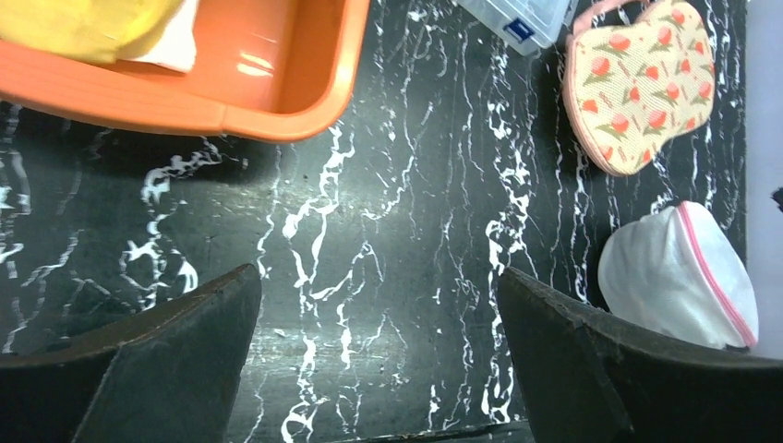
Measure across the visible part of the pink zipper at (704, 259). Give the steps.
Real size ≈ 15.0 cm
Endpoints: (678, 207), (749, 346)
Size in pixels = √((749 − 678)² + (346 − 207)²) = 156 px
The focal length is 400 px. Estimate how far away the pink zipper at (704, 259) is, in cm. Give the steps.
Distance from the camera = focal length × real size / size in pixels = 400 × 15.0 / 156 = 38.5 cm
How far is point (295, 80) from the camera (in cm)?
30.3
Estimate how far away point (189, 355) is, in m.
0.095
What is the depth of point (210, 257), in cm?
31.4
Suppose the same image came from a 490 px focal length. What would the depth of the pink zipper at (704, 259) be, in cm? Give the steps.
Distance from the camera = focal length × real size / size in pixels = 490 × 15.0 / 156 = 47.1 cm
